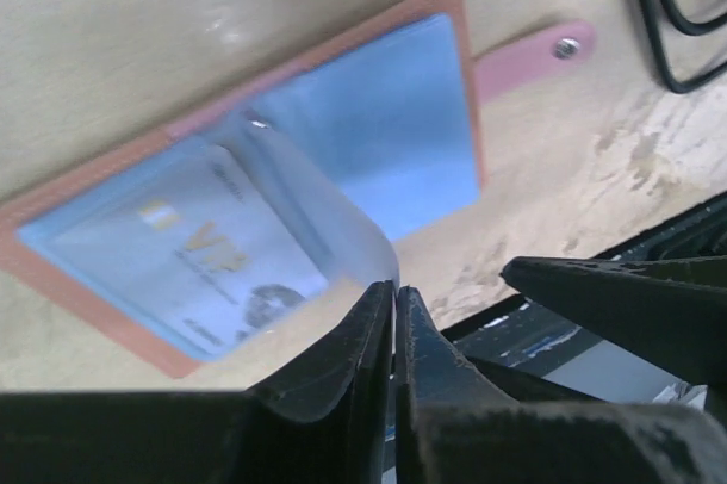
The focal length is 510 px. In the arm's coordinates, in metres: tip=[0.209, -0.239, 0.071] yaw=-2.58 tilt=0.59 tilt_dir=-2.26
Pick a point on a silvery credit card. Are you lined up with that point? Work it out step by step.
Silvery credit card: at (188, 252)
Spot straight below the gripper: (350, 237)
Offset right in the image ≈ -0.046 m
Offset up in the image ≈ -0.007 m
Image right, in the arm's axes = (cos(yaw), sin(yaw)) = (cos(-2.58), sin(-2.58)) = (-0.846, -0.533)
Image up, in the arm's axes = (-sin(yaw), cos(yaw)) = (0.533, -0.846)
Move = offset right × image right + offset up × image up = -0.046 × (-0.846, -0.533) + (-0.007) × (0.533, -0.846) = (0.035, 0.030) m
New position = tip + move = (0.209, -0.239) + (0.035, 0.030) = (0.244, -0.209) m
Distance to move = √(0.035² + 0.030²) = 0.046 m
Lined up (within 0.02 m)? 0.046 ≥ 0.02, so no
